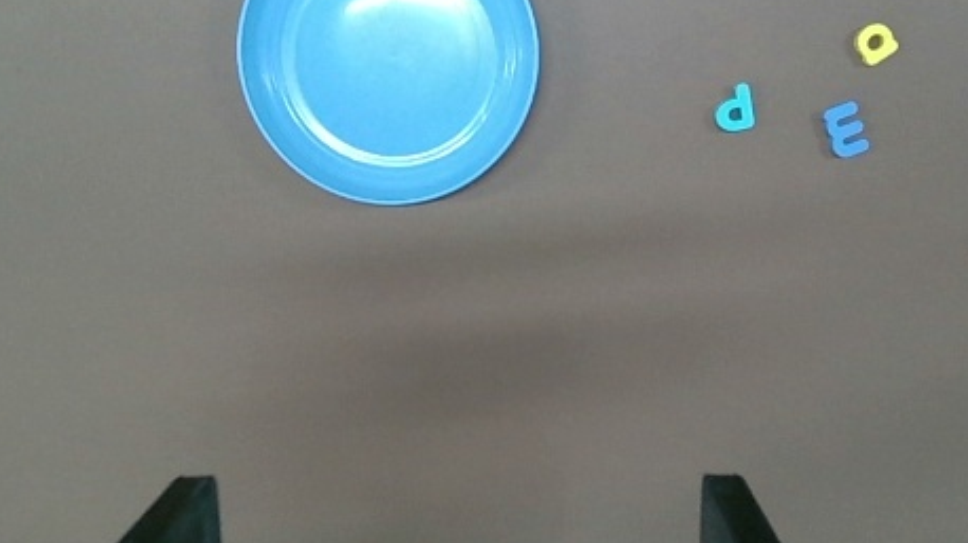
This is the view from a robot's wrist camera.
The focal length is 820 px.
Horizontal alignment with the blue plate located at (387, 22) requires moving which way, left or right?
Going by the photo, left.

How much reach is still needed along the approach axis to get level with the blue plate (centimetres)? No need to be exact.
Around 40 centimeters to go.

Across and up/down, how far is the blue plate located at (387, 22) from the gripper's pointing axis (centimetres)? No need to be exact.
Move 8 centimeters left and 14 centimeters up.

